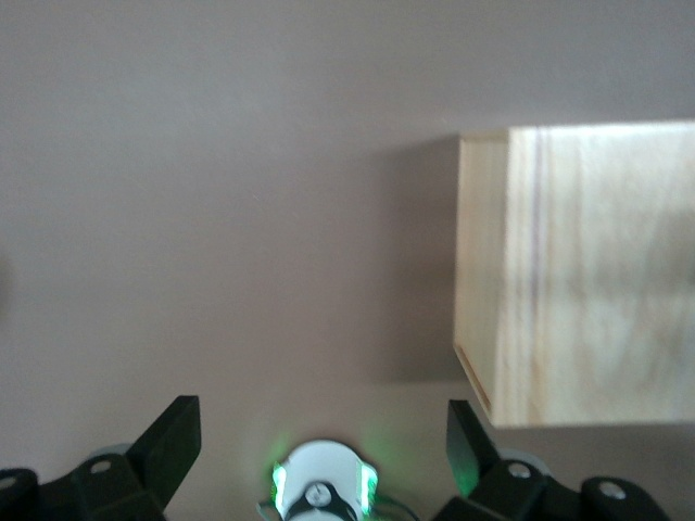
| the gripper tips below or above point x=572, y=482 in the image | above |
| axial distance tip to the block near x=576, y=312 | 30 cm |
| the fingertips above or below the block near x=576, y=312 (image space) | below |
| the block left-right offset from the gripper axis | right by 26 cm |
